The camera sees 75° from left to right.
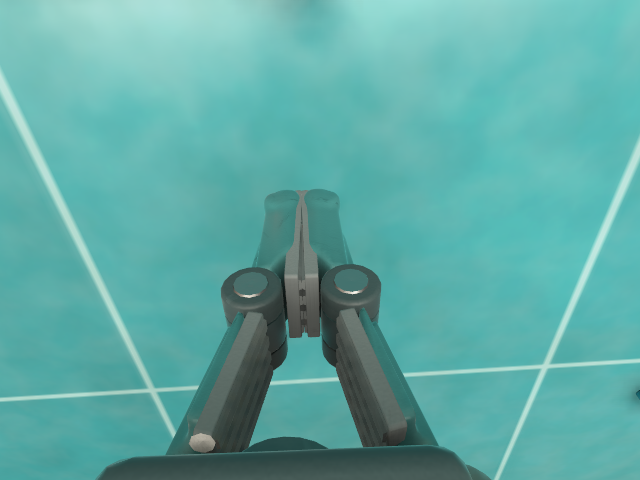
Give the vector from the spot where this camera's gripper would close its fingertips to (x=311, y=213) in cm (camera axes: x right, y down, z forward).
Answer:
(0.3, -0.9, -0.9)

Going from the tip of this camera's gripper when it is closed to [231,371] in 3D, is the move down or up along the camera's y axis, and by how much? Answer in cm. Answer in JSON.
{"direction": "down", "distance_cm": 2.5}

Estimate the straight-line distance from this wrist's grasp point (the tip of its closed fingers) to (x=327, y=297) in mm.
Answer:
41

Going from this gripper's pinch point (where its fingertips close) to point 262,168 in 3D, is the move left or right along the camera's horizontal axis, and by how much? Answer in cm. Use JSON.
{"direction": "left", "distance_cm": 3.3}

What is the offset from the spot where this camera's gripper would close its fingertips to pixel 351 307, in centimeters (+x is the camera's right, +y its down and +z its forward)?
(1.3, 1.5, -4.0)

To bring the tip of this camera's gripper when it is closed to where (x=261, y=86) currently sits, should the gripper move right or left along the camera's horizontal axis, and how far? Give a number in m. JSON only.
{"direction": "left", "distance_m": 0.029}

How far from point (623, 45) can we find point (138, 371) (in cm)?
45.6

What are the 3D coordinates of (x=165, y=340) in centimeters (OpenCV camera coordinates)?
(-14.0, 9.1, 37.8)

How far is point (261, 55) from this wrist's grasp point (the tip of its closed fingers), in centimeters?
15.0

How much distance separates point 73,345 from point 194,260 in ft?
0.519

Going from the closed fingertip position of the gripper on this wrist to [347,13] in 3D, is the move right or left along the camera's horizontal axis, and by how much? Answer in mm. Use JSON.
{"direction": "right", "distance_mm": 20}

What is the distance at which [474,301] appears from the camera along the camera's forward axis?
36.2cm

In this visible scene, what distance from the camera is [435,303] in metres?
0.362

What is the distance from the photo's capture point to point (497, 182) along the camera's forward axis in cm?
29.2

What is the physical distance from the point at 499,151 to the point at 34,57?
28.8 cm

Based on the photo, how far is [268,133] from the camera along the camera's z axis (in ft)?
0.871

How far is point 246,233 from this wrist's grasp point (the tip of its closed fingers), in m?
0.182

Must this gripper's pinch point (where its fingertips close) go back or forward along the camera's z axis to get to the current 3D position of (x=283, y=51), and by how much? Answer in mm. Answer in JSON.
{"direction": "forward", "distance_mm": 101}

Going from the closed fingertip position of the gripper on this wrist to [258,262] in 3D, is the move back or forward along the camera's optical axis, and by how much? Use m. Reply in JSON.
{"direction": "back", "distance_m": 0.026}

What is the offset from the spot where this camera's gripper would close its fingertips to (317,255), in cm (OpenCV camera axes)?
(0.5, 0.3, -2.4)
